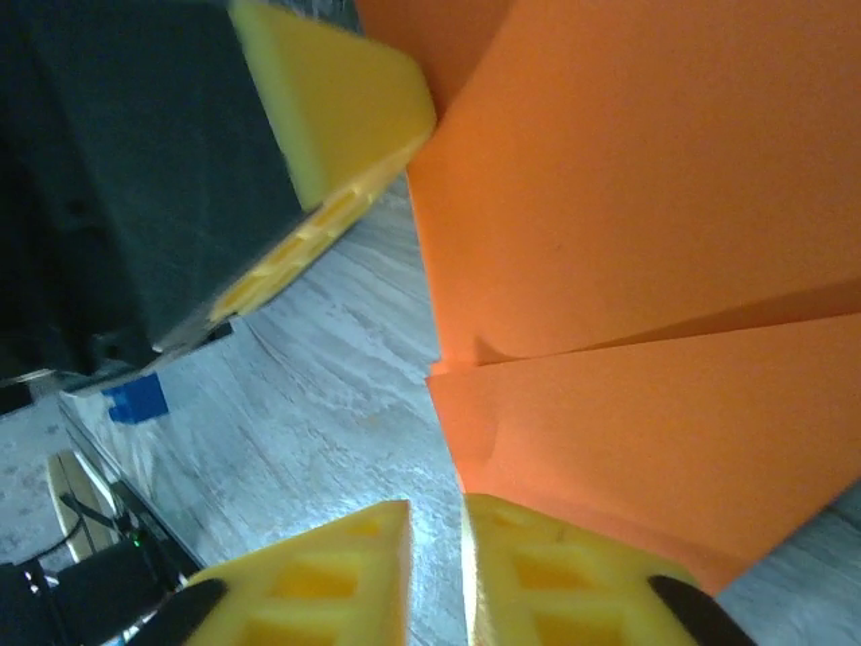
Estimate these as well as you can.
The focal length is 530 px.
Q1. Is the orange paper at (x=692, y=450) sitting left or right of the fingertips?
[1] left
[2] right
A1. 2

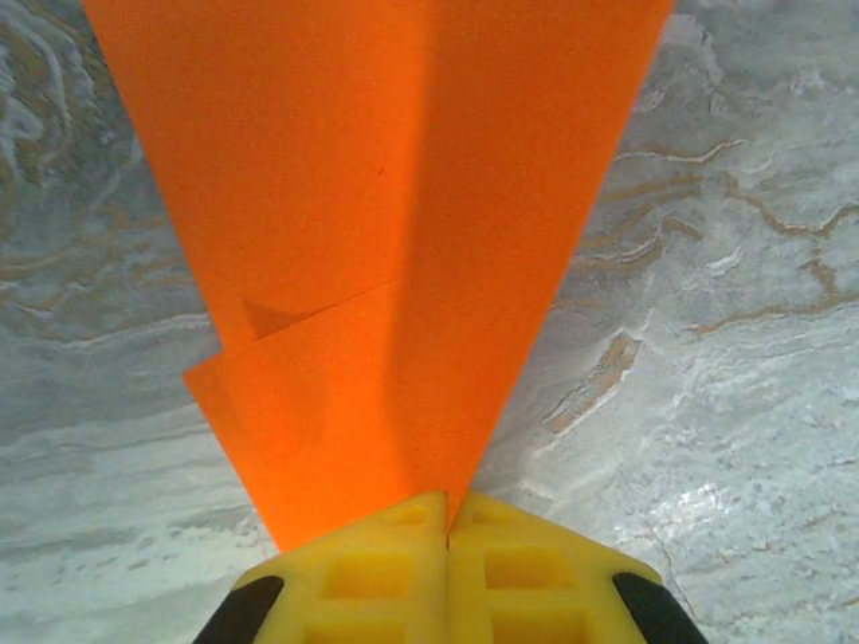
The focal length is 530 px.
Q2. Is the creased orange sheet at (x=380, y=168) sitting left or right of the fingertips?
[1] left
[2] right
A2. 1

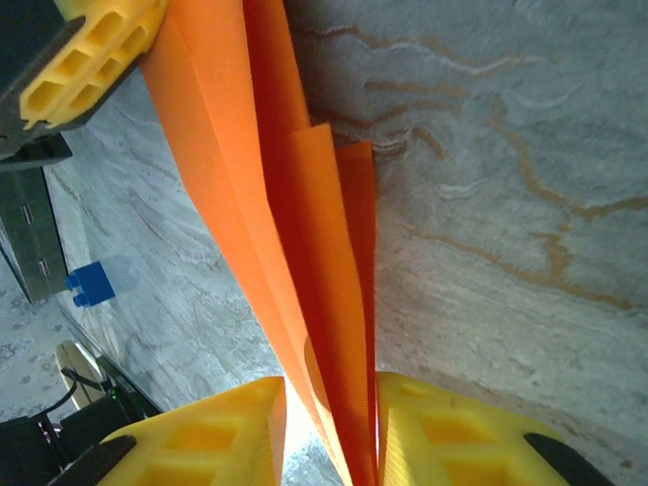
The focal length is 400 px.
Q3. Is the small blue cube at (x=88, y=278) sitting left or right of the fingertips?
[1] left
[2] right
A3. 1

